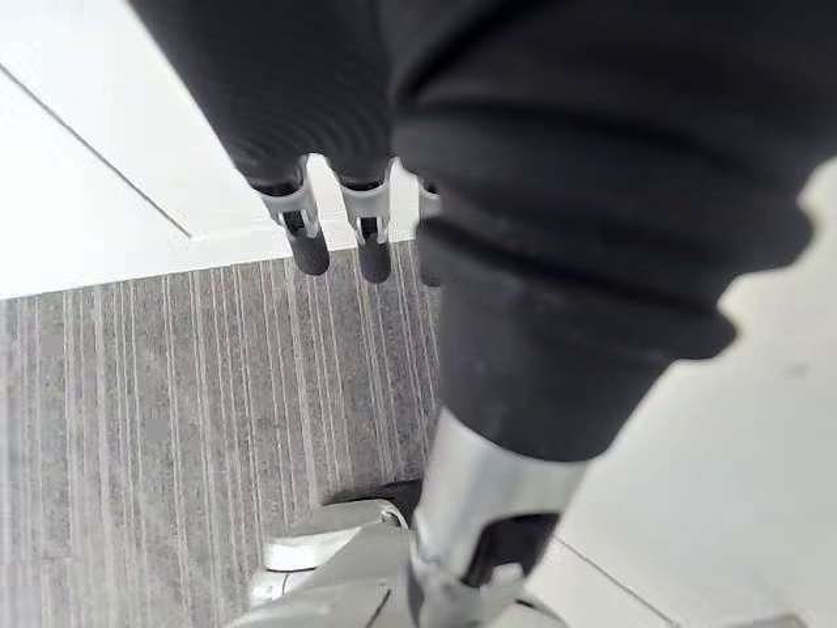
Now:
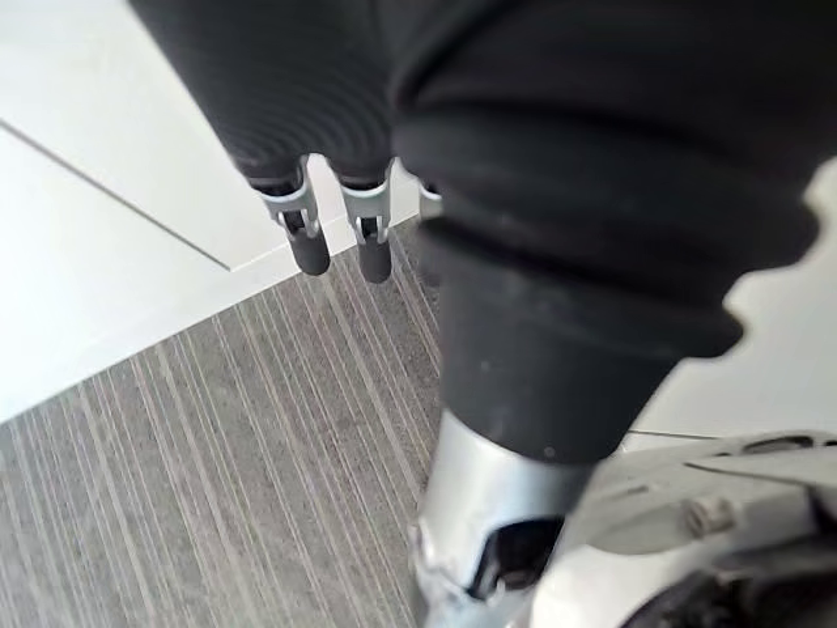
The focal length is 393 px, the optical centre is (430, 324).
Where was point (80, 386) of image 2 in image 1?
[3, 304]
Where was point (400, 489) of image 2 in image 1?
[300, 505]
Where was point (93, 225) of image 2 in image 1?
[55, 162]
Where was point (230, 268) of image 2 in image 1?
[192, 236]
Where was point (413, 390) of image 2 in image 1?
[343, 410]
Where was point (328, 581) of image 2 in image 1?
[199, 577]
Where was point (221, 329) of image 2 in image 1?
[168, 291]
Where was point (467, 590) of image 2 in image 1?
moved
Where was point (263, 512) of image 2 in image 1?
[153, 489]
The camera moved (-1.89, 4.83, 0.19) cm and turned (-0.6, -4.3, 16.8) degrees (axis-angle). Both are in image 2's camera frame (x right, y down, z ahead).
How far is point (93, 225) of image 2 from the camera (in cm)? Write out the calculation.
Match in image 1: (55, 162)
Lens distortion: small
Corrected for the turn = (55, 162) rotated by (0.6, 4.3, -16.8) degrees = (78, 272)
Shift in y = 272 − 225 = 47 px
Pixels from centre = 272 − 324 = -52 px
Depth = (focal length × move down − pixels from centre × move ahead) ÷ shift = (393 × 4.83 − (-52) × 0.19) ÷ 47 = (1898.19 − (-9.88)) ÷ 47 = 1908.07 ÷ 47 = 40.6 cm
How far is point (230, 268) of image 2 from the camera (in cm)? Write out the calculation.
Match in image 1: (192, 236)
Lens distortion: small
Corrected for the turn = (192, 236) rotated by (0.6, 4.3, -16.8) degrees = (215, 301)
Shift in y = 301 − 268 = 33 px
Pixels from centre = 301 − 324 = -23 px
Depth = (focal length × move down − pixels from centre × move ahead) ÷ shift = (393 × 4.83 − (-23) × 0.19) ÷ 33 = (1898.19 − (-4.37)) ÷ 33 = 1902.56 ÷ 33 = 57.7 cm
